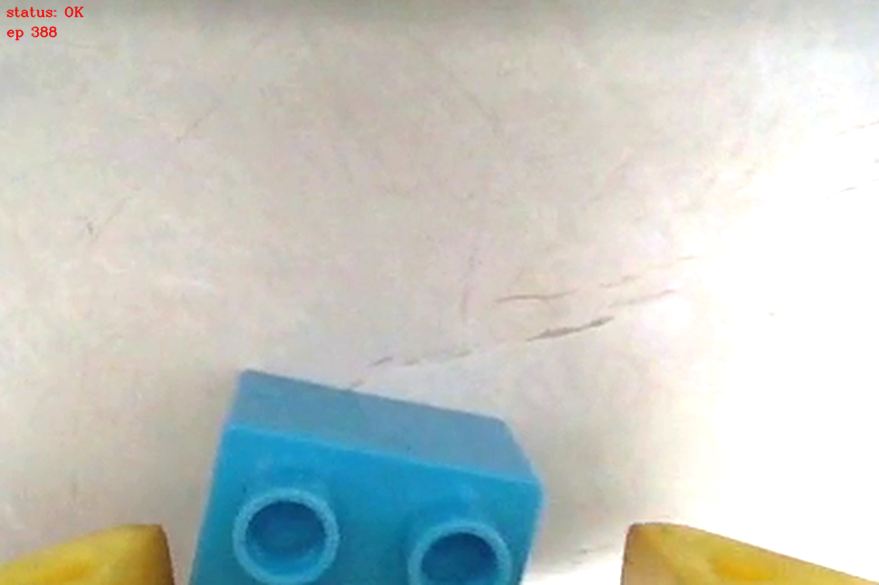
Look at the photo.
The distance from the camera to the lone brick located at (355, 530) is 8 cm.
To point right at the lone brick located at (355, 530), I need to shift 0 cm to the left and 1 cm up.
